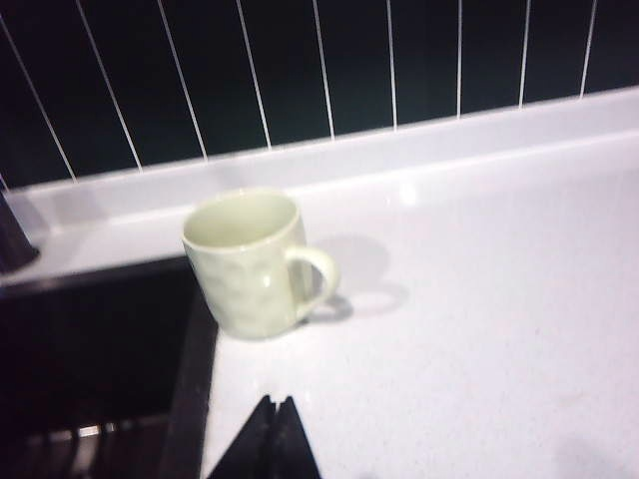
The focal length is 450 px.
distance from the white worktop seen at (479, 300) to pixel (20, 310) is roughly 426 mm
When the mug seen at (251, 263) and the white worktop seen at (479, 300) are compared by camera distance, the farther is the white worktop.
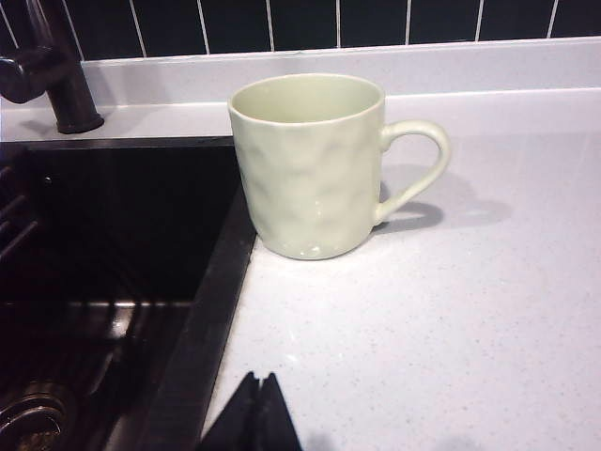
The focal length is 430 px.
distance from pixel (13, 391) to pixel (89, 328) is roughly 93 mm
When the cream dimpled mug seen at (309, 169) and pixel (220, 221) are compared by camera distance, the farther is pixel (220, 221).
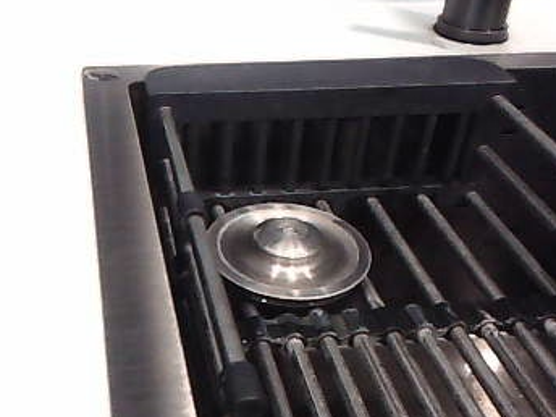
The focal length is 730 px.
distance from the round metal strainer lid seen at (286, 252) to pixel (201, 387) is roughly 131 mm
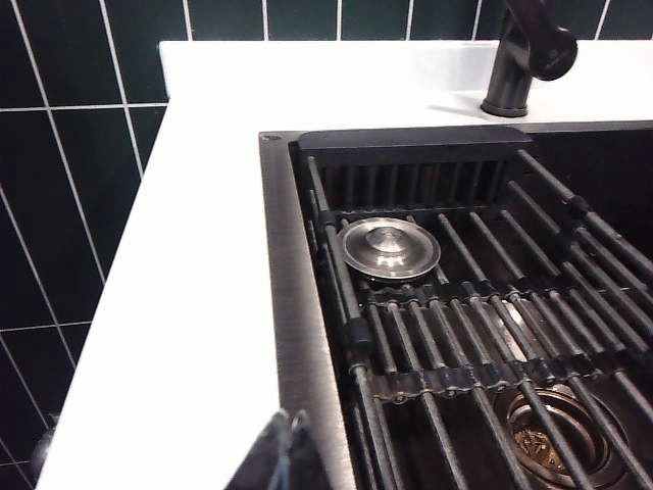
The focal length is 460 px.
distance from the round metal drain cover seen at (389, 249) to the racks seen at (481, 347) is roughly 104 mm
